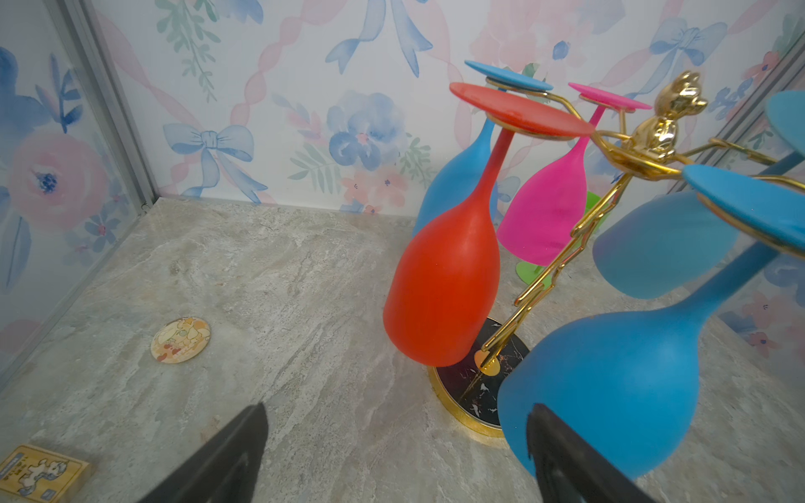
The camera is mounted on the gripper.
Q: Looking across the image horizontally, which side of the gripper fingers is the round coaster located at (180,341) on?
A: Left.
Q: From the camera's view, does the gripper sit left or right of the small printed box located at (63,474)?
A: Right.
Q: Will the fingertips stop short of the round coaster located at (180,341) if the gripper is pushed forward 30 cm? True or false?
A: False.
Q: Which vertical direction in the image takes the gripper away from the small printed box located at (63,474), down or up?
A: Up.
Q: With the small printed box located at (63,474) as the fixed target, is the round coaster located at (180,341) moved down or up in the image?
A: Down.
